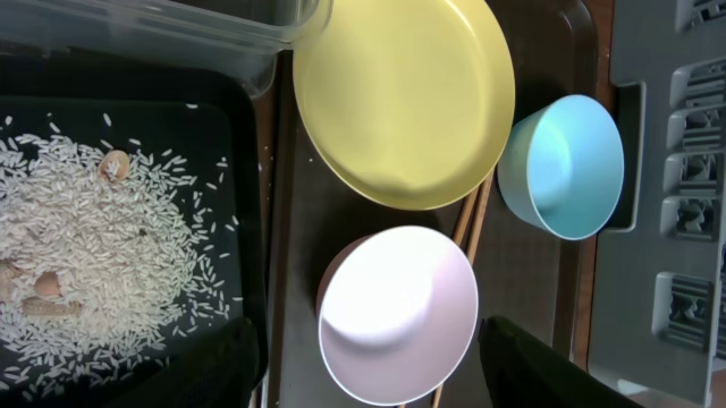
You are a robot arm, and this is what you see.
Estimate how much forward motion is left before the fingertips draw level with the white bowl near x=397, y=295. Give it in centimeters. Estimated 15.5 centimeters.
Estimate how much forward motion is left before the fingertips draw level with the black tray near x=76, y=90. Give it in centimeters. Estimated 13.1 centimeters.
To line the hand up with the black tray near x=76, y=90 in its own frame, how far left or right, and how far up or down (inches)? In the end effector's frame, pointing the fingers straight at the black tray near x=76, y=90 calls for a shift of 6.1 inches to the left and 1.6 inches up.
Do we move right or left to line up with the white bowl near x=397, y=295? Right, no doubt.
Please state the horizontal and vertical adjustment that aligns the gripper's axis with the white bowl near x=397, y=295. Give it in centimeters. Go 2.5 centimeters to the right and 11.7 centimeters down.
